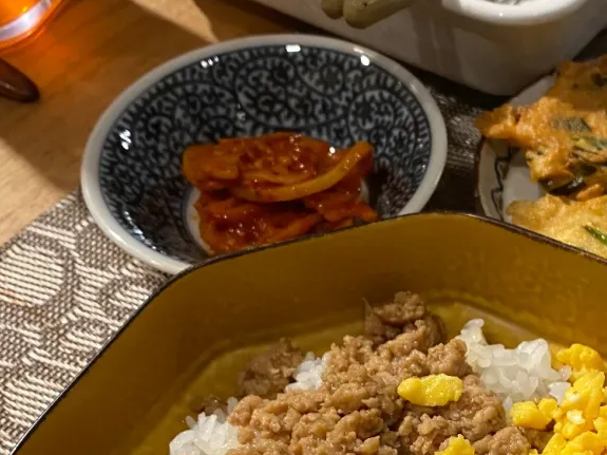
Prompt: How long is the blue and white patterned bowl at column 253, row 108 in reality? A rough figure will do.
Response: About 12 cm

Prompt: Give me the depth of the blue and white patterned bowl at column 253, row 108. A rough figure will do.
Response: About 47 cm

